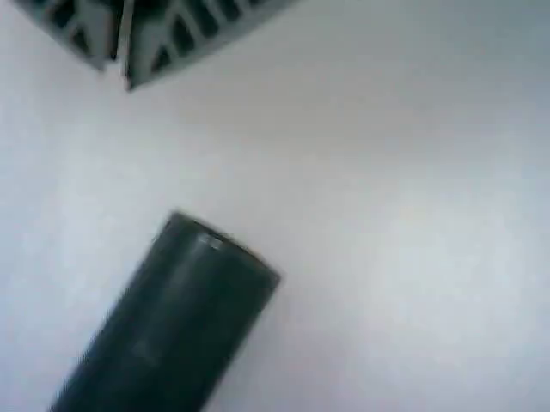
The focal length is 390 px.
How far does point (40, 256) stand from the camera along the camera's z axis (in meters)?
0.026

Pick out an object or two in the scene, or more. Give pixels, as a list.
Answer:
- nearby sleeve [173,318]
